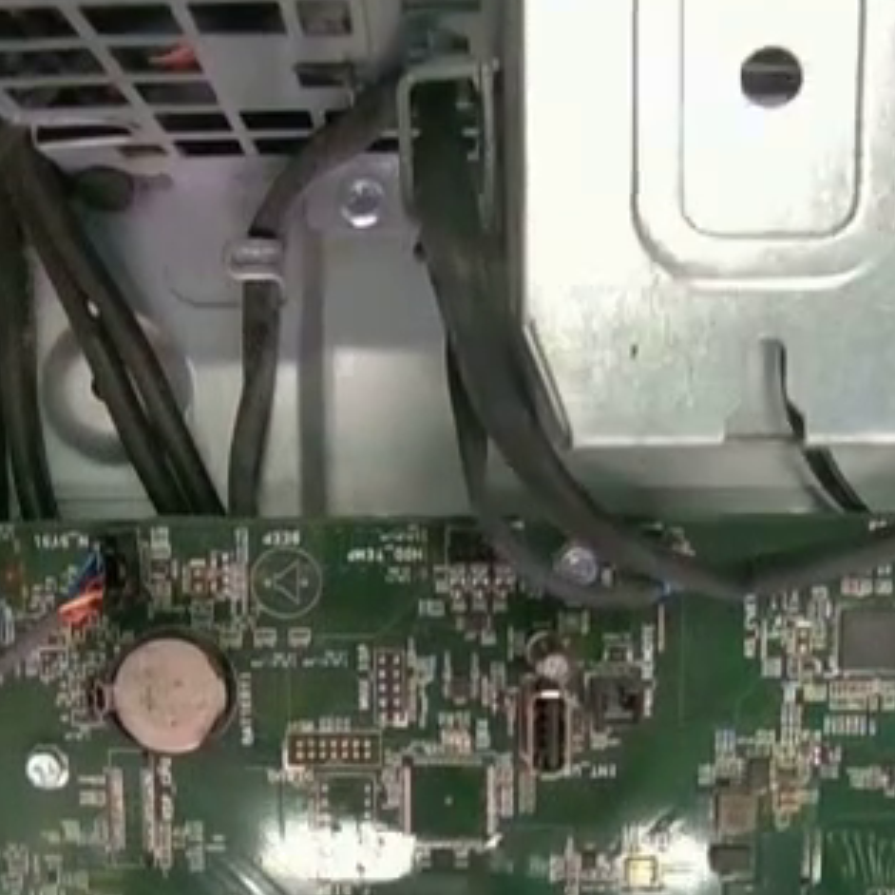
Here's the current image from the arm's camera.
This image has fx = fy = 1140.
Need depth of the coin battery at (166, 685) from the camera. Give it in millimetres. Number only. 195
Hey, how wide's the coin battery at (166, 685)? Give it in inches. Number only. 0.9
